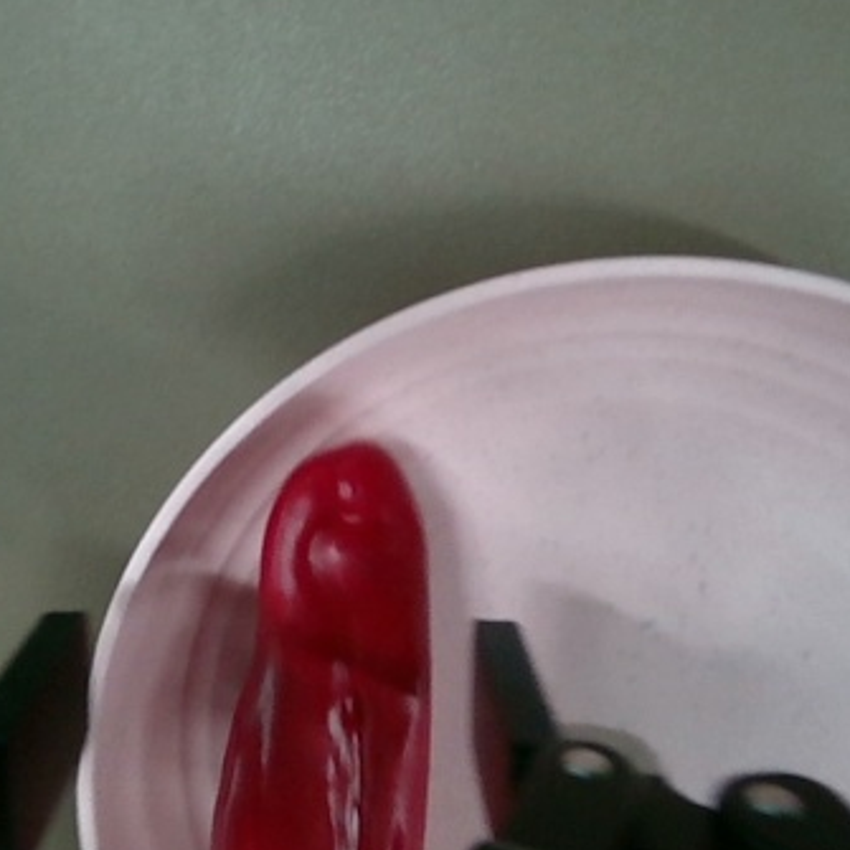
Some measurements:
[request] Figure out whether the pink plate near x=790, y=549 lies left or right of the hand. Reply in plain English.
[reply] The pink plate near x=790, y=549? right.
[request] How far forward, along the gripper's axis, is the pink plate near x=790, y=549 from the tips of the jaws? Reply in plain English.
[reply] The pink plate near x=790, y=549 is 1.2cm ahead.
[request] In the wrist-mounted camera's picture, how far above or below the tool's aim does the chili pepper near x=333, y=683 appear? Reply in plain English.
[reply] Go 0.4cm up.
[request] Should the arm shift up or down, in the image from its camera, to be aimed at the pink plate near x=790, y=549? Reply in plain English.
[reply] Shift up.
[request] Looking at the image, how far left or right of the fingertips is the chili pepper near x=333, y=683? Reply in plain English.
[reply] 0.9cm to the right, approximately.
